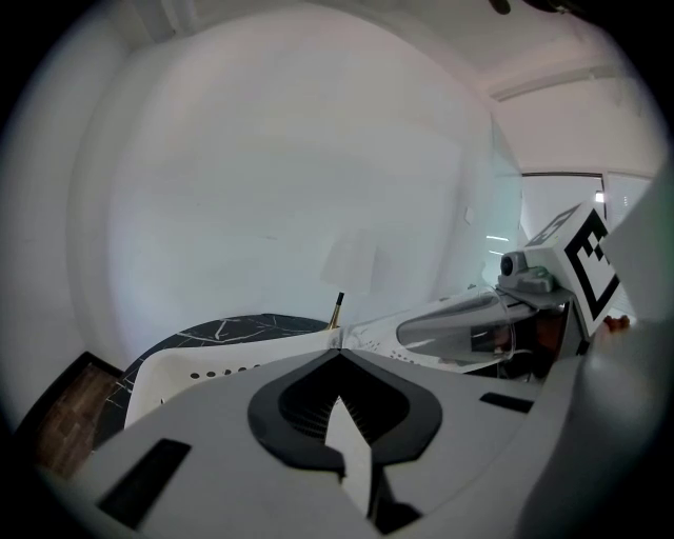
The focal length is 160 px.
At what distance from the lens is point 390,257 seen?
2.282 feet

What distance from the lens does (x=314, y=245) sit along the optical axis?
1.914 feet

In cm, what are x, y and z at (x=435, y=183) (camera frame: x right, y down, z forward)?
(50.0, -44.3, 67.8)

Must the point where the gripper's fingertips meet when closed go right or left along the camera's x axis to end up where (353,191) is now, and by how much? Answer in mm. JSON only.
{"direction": "right", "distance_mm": 54}

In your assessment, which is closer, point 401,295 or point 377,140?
point 377,140

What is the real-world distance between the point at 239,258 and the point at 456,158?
3.995 ft

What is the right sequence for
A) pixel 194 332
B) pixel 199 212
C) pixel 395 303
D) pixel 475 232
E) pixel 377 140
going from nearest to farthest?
1. pixel 194 332
2. pixel 199 212
3. pixel 377 140
4. pixel 395 303
5. pixel 475 232

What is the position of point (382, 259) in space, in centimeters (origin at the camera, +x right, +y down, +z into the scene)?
(20.1, -4.7, 68.6)

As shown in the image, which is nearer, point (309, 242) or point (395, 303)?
point (309, 242)

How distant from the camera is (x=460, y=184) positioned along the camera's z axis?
733 millimetres

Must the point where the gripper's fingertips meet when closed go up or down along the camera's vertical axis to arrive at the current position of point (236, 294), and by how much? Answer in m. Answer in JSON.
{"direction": "down", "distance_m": 0.037}

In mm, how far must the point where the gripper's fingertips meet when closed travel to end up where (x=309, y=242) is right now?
503

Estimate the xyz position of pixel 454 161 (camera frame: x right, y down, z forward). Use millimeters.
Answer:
(670, -624, 682)

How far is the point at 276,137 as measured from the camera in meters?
0.443

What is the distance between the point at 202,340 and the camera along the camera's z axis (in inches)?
13.55

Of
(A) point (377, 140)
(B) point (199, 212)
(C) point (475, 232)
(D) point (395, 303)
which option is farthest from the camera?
(C) point (475, 232)

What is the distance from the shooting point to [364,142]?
53.4cm

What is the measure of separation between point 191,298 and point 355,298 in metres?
0.678

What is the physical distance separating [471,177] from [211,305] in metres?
1.543

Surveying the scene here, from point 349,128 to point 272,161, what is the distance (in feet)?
1.074

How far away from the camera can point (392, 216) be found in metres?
0.650

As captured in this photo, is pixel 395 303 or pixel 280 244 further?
pixel 395 303

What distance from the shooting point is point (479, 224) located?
864mm

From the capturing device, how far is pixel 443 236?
0.773m

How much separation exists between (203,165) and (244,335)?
0.592 metres

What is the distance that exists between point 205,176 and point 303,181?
350mm

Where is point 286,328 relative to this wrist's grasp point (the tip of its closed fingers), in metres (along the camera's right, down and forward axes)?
(-0.187, 0.156, 0.423)
